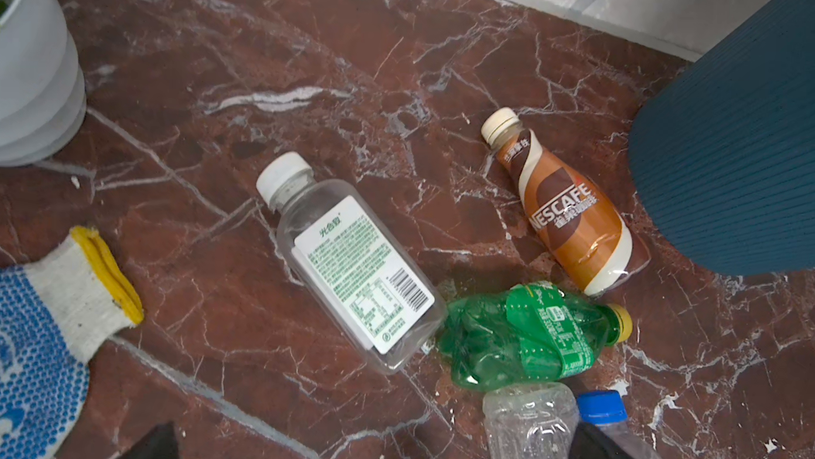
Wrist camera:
> If the items were listed from top to bottom as they appear in the image, would the brown bottle at [588, 238] come after the crushed green bottle at [529, 333]?
no
> If a horizontal line swept up the image from its bottom edge, which would it touch first, the crushed green bottle at [529, 333] or the brown bottle at [588, 238]?
the crushed green bottle
> If the wrist camera were remounted upside down, on which side of the gripper would the crushed green bottle at [529, 333] show up in its photos, right or left?
left
